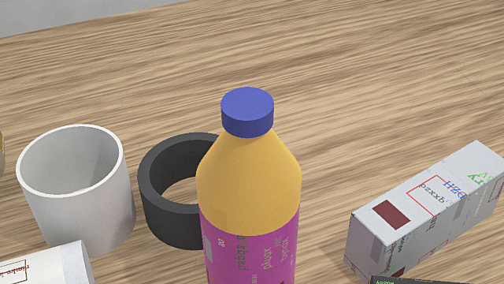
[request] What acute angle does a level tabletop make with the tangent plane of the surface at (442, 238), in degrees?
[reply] 90°
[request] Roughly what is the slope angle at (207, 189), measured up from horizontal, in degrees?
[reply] 62°
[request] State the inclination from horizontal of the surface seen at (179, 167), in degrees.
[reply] 90°
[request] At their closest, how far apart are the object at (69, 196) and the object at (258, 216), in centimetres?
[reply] 8.5 centimetres
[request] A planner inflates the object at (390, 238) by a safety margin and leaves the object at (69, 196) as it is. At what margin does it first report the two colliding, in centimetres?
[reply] 18.2 centimetres
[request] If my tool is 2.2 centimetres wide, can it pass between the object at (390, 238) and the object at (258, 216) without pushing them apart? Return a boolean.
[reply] true
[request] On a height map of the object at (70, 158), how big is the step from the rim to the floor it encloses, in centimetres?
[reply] 7.4 centimetres
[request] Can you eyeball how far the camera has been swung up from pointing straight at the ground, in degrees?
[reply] 47°
